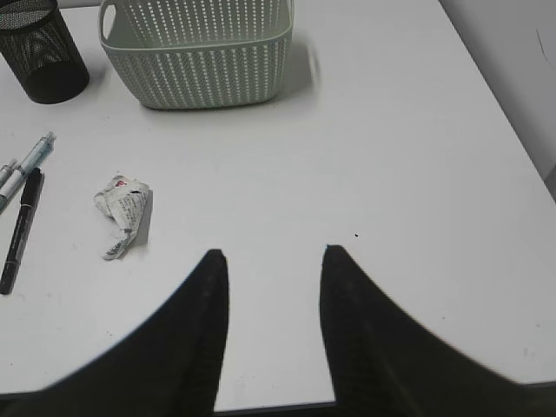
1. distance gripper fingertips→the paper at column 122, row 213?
293 mm.
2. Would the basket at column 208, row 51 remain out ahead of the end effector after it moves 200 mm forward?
Yes.
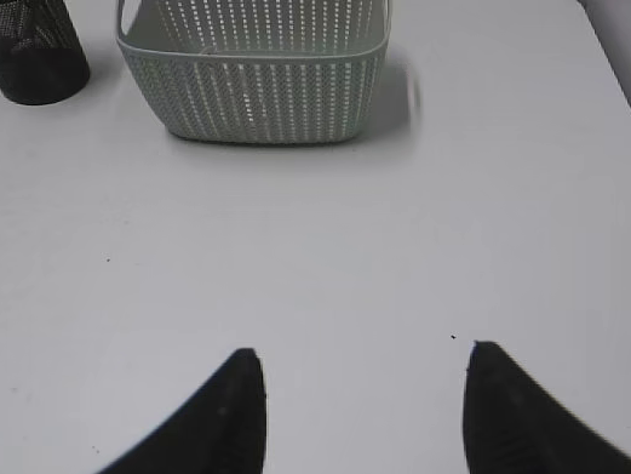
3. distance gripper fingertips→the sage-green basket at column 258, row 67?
350 mm.
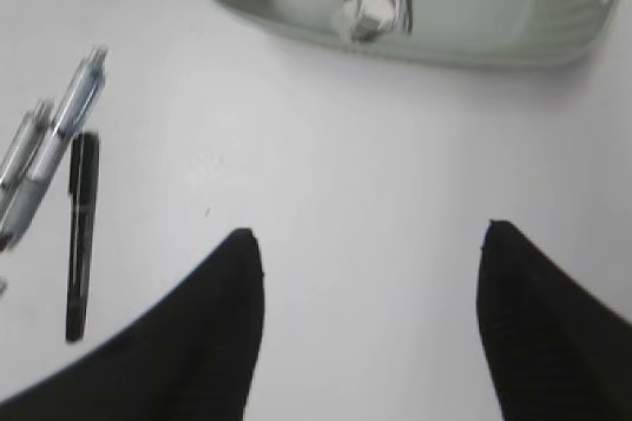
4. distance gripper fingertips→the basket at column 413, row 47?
230 mm.
